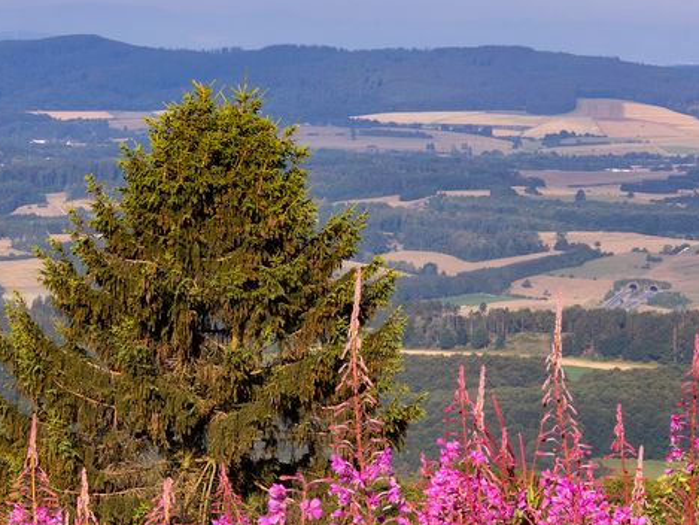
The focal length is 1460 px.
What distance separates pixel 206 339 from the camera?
33.4 m

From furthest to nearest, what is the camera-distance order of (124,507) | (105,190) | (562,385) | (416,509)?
1. (105,190)
2. (124,507)
3. (416,509)
4. (562,385)

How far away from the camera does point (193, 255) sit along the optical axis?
33.2 metres

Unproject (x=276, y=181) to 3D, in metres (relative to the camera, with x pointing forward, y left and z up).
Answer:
(32.94, 1.62, 1.82)

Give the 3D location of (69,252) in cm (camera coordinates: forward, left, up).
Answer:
(3563, 665, 23)

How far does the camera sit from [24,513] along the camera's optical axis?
25.9 ft

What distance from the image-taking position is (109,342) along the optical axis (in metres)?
33.2

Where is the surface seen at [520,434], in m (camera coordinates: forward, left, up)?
(5.56, -0.66, -0.66)

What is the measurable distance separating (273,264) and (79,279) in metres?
4.56

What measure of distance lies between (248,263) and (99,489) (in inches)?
226

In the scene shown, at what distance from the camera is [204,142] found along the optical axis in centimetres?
3221

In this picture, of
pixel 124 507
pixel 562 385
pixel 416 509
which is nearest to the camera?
pixel 562 385

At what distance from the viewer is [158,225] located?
33470 millimetres

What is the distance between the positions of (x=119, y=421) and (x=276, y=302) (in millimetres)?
4247

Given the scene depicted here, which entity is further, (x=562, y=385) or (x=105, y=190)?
(x=105, y=190)

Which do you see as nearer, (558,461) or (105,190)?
(558,461)

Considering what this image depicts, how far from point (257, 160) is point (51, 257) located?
587cm

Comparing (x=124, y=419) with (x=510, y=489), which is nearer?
(x=510, y=489)

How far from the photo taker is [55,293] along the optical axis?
1327 inches

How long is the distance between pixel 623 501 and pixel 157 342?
1081 inches

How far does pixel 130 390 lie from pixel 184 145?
542 centimetres

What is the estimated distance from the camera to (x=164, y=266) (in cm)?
3249

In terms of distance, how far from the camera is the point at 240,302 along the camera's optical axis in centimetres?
3239
